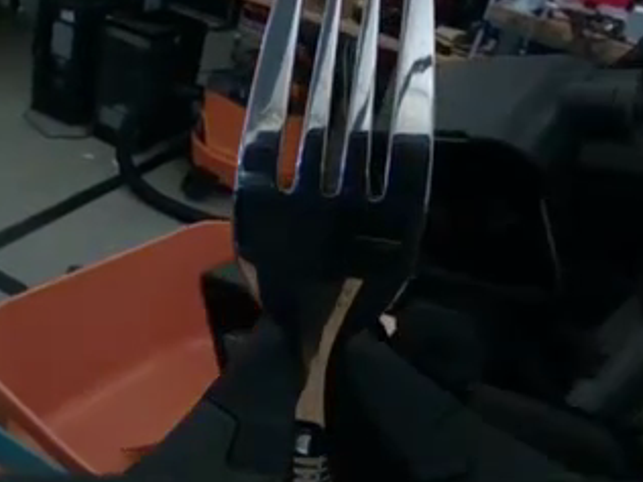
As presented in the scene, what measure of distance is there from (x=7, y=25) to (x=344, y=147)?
14.483 ft

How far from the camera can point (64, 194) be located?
240.4 centimetres

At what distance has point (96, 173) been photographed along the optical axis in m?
2.610

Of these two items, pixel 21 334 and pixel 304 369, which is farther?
pixel 21 334

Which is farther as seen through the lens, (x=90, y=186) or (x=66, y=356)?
(x=90, y=186)

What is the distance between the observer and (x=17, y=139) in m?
2.663

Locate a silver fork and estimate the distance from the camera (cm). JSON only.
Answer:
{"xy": [340, 112], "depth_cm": 9.4}

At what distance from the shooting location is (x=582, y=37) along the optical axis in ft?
6.996

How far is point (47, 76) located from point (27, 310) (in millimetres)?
2765

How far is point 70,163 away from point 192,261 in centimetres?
228.4

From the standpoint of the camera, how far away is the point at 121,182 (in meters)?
2.592

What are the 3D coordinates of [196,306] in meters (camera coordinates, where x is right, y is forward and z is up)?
(-0.113, 0.586, -0.059)

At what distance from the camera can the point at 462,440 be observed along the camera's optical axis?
0.220 feet

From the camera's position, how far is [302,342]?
0.307ft

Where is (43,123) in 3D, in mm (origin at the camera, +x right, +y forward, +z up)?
(-1249, 2852, 530)

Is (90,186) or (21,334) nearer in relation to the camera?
(21,334)

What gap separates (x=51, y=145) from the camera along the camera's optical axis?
2.711 metres
